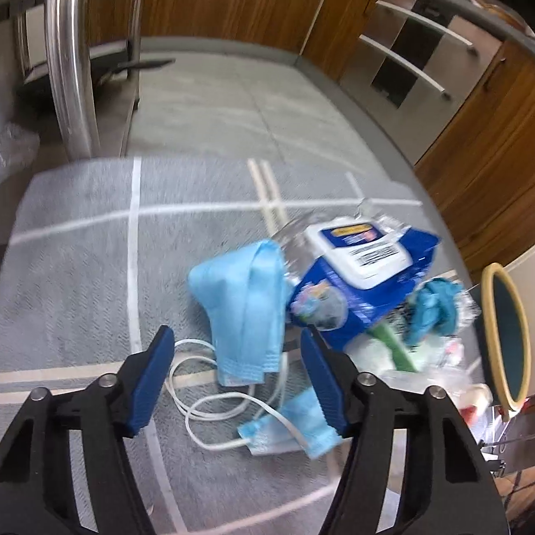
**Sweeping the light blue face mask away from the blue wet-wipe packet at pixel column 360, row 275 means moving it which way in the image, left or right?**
Left

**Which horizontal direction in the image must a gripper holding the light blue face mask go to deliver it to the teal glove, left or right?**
Right

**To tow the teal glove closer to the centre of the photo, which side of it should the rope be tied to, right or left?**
Left

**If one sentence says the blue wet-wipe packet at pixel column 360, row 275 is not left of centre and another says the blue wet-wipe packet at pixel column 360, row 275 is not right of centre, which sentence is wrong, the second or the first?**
The second

